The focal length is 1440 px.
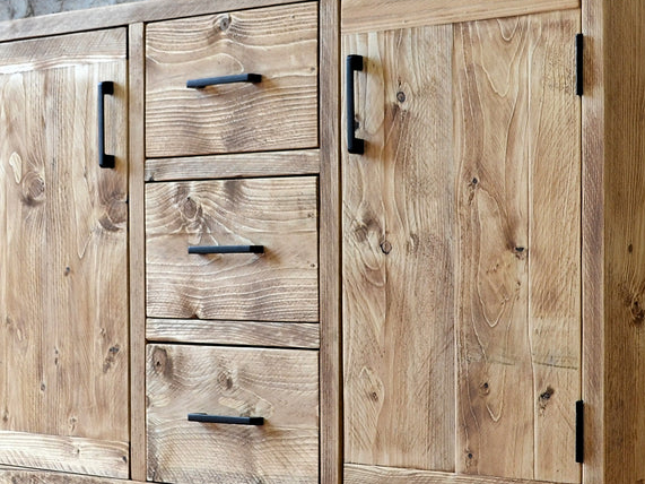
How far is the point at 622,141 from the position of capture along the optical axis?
8.15ft

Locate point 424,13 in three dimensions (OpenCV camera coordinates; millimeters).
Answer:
(189, -424, 2666)

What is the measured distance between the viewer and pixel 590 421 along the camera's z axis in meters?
2.45

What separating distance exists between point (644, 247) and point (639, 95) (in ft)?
0.88

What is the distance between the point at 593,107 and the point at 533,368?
1.53 ft

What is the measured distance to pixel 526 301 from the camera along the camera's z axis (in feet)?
8.33

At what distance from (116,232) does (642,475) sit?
1.27m

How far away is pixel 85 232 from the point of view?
3.23m

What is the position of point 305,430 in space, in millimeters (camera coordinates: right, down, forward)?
(-33, 370, 2836)

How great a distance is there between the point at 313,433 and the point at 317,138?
0.58 m

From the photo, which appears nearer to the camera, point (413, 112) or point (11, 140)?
point (413, 112)

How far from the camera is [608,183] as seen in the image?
2.45 metres

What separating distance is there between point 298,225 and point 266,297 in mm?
169

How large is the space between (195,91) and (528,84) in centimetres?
80

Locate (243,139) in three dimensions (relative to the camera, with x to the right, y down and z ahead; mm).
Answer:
(-162, -209, 2954)

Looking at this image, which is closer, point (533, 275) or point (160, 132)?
point (533, 275)

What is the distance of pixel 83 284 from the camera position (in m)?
3.23

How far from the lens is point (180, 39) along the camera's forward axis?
306cm

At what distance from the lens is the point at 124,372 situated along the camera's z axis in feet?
10.3

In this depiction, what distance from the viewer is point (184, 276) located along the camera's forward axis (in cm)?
305

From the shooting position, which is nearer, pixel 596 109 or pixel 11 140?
pixel 596 109
